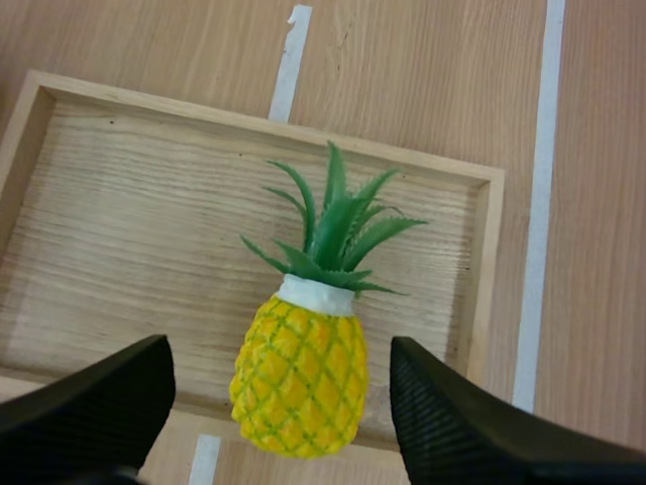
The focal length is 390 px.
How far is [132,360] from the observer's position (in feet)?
0.30

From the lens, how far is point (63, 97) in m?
0.21

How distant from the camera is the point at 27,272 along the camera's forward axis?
0.20m

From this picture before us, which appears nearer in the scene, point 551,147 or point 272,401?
point 272,401

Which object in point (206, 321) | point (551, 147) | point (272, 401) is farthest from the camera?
point (551, 147)

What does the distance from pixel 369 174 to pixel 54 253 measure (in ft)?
0.57

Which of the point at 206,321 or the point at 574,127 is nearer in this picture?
the point at 206,321

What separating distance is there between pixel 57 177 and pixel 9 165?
21 millimetres

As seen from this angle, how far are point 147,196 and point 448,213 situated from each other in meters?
0.17

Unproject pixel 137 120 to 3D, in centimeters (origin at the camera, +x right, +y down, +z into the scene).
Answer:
(-10.5, -7.1, 21.8)

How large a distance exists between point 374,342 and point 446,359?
1.55 inches

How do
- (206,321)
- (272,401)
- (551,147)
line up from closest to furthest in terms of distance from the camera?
(272,401) → (206,321) → (551,147)

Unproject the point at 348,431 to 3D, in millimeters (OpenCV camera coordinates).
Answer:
(9, 75, 157)

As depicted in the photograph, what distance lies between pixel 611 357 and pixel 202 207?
24.5 centimetres

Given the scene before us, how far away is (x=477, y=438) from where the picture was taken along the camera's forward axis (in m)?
0.06

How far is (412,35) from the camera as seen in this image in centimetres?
24.6

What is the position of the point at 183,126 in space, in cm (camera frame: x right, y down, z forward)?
(-7.9, -6.7, 21.7)

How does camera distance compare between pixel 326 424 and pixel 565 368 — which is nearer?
pixel 326 424

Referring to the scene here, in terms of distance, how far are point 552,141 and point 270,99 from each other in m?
0.17

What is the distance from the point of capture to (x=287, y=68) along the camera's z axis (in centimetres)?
23.8

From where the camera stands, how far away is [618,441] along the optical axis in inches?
8.41

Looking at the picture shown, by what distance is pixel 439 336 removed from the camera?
0.687ft

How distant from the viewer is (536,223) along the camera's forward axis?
9.08 inches
